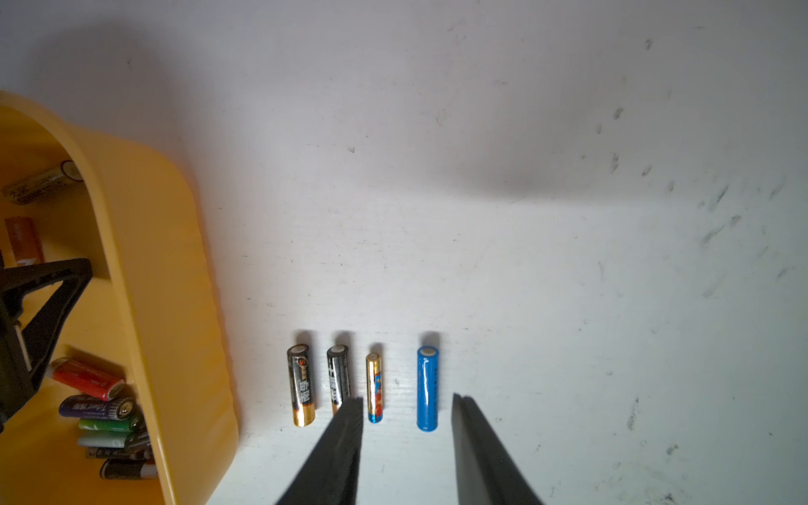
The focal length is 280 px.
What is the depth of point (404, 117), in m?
0.164
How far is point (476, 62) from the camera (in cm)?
15.6
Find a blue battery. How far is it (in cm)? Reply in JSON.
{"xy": [427, 353], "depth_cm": 17.5}
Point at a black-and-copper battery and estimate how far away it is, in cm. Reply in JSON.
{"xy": [299, 351], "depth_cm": 18.2}
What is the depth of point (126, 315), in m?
0.128
